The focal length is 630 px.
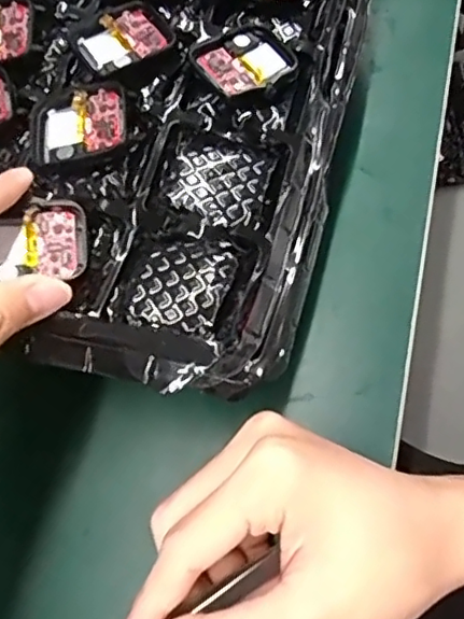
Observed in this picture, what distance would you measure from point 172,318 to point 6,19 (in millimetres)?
170

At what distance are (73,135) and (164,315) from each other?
0.089m

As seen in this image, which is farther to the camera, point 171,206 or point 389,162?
point 389,162

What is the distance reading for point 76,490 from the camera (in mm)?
343

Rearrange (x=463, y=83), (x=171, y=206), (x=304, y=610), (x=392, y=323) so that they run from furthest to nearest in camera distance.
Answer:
(x=463, y=83) → (x=392, y=323) → (x=171, y=206) → (x=304, y=610)

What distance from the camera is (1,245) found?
0.850 feet

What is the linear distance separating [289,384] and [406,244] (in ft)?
0.338

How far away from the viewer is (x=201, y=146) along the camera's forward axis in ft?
0.895

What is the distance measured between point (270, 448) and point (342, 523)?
0.127 feet

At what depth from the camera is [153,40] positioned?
0.287m

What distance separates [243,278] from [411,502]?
115 mm

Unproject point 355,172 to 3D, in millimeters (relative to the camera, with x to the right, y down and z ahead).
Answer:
(74, -82, 363)

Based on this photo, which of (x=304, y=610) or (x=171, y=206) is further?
(x=171, y=206)

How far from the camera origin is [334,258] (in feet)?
1.147

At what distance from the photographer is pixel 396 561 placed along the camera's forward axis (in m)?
0.247

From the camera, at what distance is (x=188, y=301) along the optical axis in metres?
0.255

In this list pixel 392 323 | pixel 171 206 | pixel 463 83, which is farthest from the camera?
pixel 463 83

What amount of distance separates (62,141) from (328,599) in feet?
0.683

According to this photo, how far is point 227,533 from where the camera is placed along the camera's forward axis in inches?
9.63

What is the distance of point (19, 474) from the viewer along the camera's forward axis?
343 millimetres

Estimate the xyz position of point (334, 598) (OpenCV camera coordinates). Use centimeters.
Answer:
(3.8, 10.2, 23.6)

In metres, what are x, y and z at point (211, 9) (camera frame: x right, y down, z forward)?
(-0.009, -0.145, 0.294)

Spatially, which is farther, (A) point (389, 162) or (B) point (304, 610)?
(A) point (389, 162)
